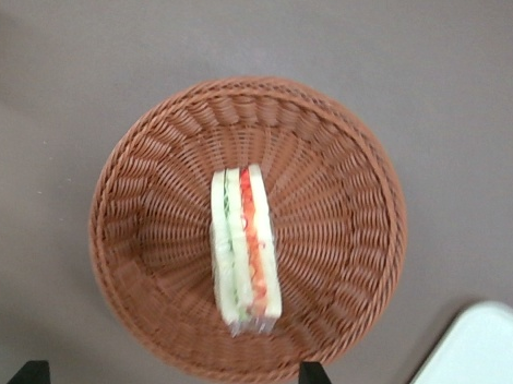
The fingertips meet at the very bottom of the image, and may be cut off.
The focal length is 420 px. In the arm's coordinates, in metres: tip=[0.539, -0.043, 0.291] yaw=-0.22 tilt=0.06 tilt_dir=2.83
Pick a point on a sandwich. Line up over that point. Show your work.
Sandwich: at (246, 251)
Where the gripper would land: (210, 250)
Gap right in the picture ≈ 0.031 m
Gap up in the picture ≈ 0.006 m
Picture right, in the arm's axes = (cos(yaw), sin(yaw)) = (cos(-0.22), sin(-0.22)) = (0.976, -0.218)
Picture up, in the arm's axes = (-sin(yaw), cos(yaw)) = (0.218, 0.976)
Move = gap right × picture right + gap up × picture up = 0.031 × (0.976, -0.218) + 0.006 × (0.218, 0.976) = (0.032, -0.001) m
Goal = tip + move = (0.539, -0.043) + (0.032, -0.001) = (0.571, -0.044) m
Distance to move = √(0.032² + (-0.001)²) = 0.032 m
Lined up to begin with (within 0.02 m)? 0.032 ≥ 0.02, so no
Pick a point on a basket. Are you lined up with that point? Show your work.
Basket: at (336, 183)
Where the gripper would land: (210, 250)
Gap right in the picture ≈ 0.122 m
Gap up in the picture ≈ 0.057 m
Picture right, in the arm's axes = (cos(yaw), sin(yaw)) = (cos(-0.22), sin(-0.22)) = (0.976, -0.218)
Picture up, in the arm's axes = (-sin(yaw), cos(yaw)) = (0.218, 0.976)
Move = gap right × picture right + gap up × picture up = 0.122 × (0.976, -0.218) + 0.057 × (0.218, 0.976) = (0.131, 0.029) m
Goal = tip + move = (0.539, -0.043) + (0.131, 0.029) = (0.670, -0.014) m
Distance to move = √(0.131² + 0.029²) = 0.134 m
Lined up (within 0.02 m)? 0.134 ≥ 0.02, so no
